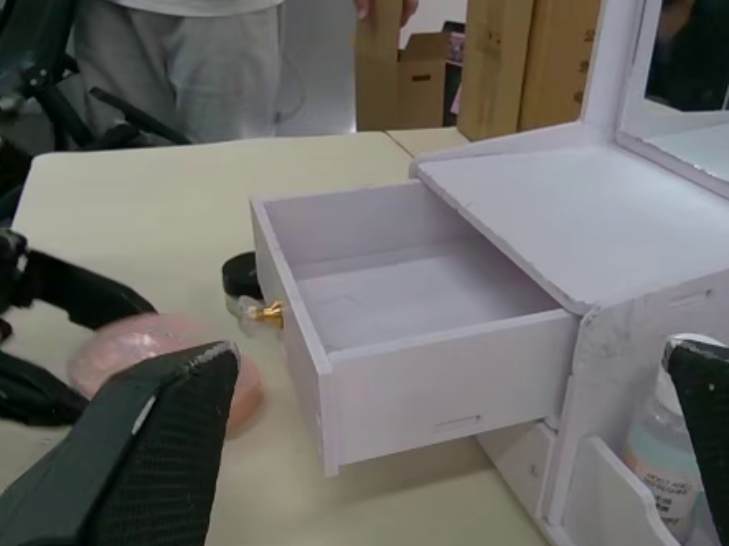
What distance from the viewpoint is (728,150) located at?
315mm

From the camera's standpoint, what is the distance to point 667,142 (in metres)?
0.345

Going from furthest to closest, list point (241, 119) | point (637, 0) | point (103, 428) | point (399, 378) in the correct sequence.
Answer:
point (241, 119)
point (637, 0)
point (399, 378)
point (103, 428)

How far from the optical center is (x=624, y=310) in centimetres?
22.2

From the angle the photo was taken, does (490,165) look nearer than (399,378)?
No

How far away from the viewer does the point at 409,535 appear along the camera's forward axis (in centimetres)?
28.0

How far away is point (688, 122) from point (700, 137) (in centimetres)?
1.5

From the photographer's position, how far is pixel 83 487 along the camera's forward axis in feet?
0.203

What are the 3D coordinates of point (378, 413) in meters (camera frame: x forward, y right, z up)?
(0.221, 0.005, -0.048)

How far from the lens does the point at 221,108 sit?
120.4cm

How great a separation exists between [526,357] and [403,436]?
0.053 metres

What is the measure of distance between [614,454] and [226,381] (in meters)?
0.188

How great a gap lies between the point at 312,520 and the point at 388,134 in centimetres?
60.6

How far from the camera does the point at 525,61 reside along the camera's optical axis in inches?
25.41

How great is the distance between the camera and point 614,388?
0.776 ft

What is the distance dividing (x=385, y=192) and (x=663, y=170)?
149 millimetres

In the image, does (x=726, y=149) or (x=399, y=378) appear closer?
(x=399, y=378)

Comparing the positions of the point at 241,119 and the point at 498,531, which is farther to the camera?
the point at 241,119

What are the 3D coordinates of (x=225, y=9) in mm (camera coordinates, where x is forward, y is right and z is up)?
(1101, -230, 436)

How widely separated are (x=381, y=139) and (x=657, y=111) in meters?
0.474

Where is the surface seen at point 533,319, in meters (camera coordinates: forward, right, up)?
(0.229, 0.061, -0.017)

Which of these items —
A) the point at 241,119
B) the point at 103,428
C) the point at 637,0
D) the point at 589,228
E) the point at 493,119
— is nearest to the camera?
the point at 103,428

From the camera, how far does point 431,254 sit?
0.348 meters
